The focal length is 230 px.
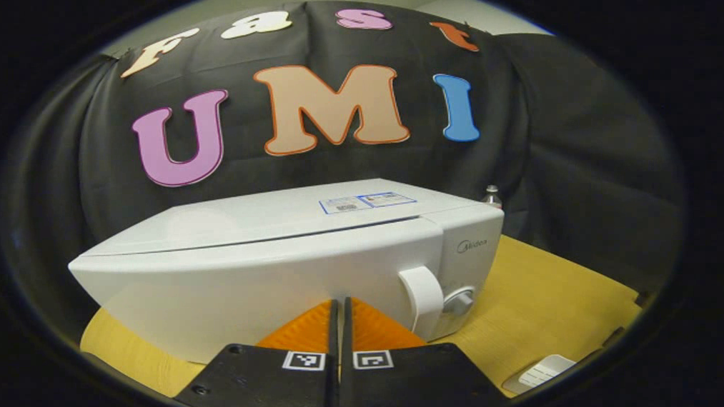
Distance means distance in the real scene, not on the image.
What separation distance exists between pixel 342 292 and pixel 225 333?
0.323 ft

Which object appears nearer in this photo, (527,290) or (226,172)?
(527,290)

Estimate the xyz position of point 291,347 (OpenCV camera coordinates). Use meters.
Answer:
(-0.029, 0.069, 0.075)

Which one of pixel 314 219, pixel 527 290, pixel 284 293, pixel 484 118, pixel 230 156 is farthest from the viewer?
pixel 484 118

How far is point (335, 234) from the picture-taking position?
14.0cm

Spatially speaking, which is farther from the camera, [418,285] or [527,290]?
[527,290]

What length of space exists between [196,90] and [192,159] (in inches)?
8.29

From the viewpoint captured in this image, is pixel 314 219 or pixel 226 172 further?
pixel 226 172

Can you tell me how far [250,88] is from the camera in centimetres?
44.4

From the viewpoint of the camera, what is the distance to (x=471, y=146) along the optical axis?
0.666m

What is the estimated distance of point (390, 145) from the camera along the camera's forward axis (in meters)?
0.581

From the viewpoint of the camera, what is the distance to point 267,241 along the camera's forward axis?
5.16 inches

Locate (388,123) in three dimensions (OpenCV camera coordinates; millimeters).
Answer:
(73, -242, 568)

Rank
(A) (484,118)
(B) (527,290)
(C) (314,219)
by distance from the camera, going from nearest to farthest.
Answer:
1. (C) (314,219)
2. (B) (527,290)
3. (A) (484,118)

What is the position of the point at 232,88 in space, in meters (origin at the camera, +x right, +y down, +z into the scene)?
(-0.304, -0.329, 0.426)

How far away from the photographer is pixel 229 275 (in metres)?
0.106

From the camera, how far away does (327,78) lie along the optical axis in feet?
1.617

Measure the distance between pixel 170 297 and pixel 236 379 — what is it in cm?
10.3

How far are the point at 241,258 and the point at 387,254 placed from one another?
85 millimetres

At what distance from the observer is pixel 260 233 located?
5.74 inches

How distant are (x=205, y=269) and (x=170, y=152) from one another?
20.63 inches

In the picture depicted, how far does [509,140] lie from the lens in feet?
2.248

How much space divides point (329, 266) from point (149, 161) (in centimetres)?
60.3
